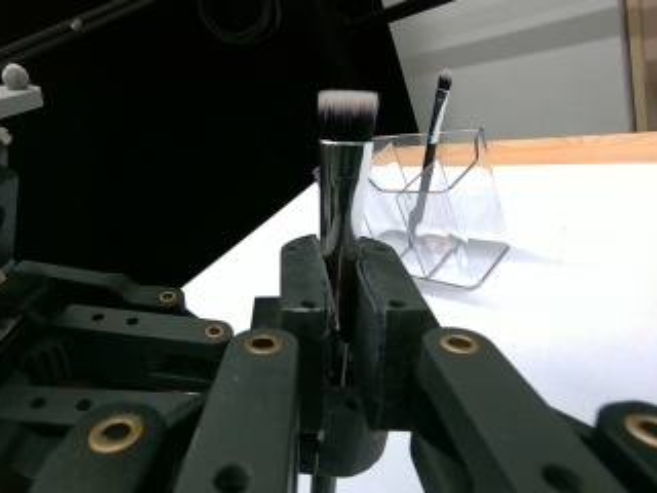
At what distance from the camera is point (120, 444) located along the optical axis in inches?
2.00

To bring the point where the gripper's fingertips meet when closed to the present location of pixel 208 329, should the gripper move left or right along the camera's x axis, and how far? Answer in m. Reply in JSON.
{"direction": "left", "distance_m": 0.034}

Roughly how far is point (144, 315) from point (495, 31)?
152.7 centimetres

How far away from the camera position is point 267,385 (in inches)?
2.41

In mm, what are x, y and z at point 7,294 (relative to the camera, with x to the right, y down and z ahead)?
(-94, 14, 123)

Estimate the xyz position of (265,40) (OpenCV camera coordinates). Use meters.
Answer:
(-0.173, -0.566, 1.209)

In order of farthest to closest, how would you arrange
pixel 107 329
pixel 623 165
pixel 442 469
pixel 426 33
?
pixel 426 33 > pixel 623 165 > pixel 107 329 > pixel 442 469

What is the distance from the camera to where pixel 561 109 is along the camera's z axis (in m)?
1.425

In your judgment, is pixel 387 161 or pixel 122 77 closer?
pixel 387 161

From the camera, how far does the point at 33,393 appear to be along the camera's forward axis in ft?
0.346

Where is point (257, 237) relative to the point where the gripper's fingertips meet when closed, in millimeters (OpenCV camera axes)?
(-91, -18, 452)

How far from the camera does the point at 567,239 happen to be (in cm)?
34.4

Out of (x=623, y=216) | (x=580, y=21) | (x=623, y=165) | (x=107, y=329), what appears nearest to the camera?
(x=107, y=329)

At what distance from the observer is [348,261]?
99 mm

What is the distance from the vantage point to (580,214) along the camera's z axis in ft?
1.189

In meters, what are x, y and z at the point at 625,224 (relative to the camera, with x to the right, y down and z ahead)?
(0.211, -0.015, 0.333)

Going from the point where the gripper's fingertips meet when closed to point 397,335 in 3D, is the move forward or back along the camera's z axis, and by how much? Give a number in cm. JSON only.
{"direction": "back", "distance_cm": 3.3}

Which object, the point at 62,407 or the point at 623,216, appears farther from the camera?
the point at 623,216

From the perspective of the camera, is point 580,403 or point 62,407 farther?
point 580,403

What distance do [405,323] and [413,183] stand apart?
287mm

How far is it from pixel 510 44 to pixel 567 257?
128.2 cm

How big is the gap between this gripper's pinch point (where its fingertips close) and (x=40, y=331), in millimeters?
85

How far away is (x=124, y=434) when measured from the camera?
0.053 metres

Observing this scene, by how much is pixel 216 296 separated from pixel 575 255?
33.6cm

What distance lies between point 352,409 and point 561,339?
0.760 feet

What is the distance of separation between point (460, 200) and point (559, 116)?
52.91 inches

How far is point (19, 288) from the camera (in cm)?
12.6
